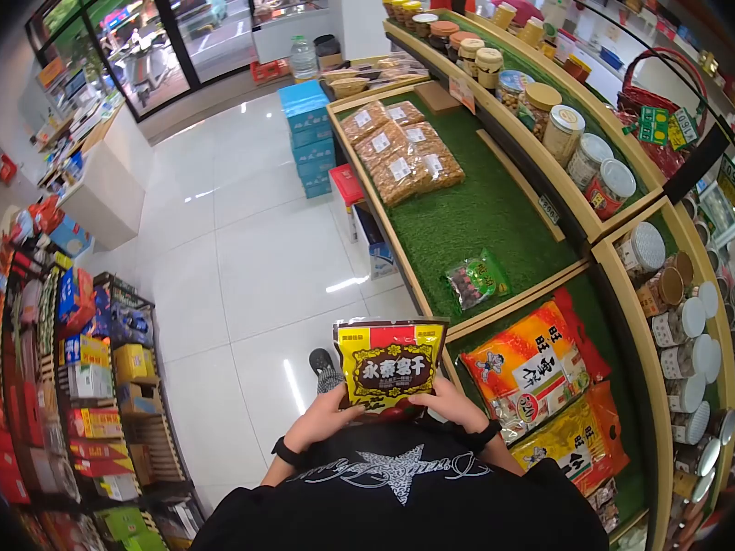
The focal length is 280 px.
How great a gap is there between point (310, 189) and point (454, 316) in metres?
1.275

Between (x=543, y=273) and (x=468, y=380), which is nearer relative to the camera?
(x=468, y=380)

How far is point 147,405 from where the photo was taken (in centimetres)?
109.3

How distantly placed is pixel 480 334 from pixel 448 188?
545 millimetres

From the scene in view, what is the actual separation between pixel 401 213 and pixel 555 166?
0.571 m

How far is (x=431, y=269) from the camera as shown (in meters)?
0.894

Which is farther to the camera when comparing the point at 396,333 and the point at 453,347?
the point at 453,347

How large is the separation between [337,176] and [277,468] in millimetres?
1288

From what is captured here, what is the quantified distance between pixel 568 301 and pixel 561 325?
133 millimetres

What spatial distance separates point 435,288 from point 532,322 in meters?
0.325

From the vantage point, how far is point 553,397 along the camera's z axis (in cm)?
64.3

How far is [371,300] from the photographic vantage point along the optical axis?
5.075ft

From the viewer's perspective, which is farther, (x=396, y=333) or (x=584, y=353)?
(x=584, y=353)

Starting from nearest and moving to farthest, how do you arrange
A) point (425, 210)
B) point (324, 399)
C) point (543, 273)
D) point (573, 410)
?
point (324, 399) → point (573, 410) → point (543, 273) → point (425, 210)

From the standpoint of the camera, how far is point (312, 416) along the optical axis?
0.366m

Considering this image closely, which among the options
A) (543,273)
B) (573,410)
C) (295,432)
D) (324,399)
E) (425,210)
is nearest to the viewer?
(295,432)

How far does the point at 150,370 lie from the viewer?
4.011 ft

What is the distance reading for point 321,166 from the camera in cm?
155.0

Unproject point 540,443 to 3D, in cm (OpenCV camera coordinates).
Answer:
(51.3, 50.5, 61.1)

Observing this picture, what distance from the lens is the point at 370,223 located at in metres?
1.309

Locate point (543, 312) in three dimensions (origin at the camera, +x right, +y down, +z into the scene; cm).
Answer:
(53.8, 11.5, 73.5)

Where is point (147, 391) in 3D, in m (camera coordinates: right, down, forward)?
(-1.244, 0.668, 1.133)

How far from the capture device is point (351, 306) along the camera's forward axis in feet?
5.174
